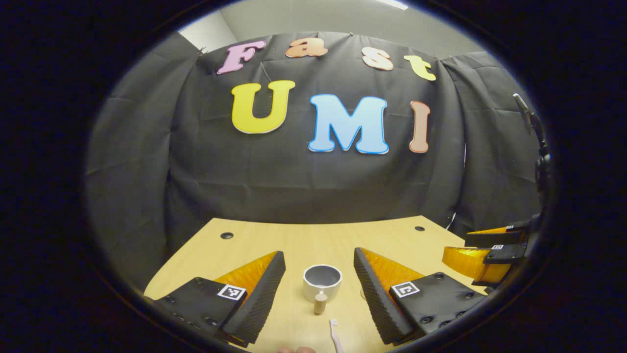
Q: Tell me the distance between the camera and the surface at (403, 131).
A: around 68.0 cm
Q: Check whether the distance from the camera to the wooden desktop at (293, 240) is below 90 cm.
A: yes
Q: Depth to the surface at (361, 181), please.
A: around 72.8 cm
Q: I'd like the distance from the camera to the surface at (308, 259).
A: around 50.1 cm
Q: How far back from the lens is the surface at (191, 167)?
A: around 68.6 cm
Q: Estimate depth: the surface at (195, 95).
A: around 61.0 cm
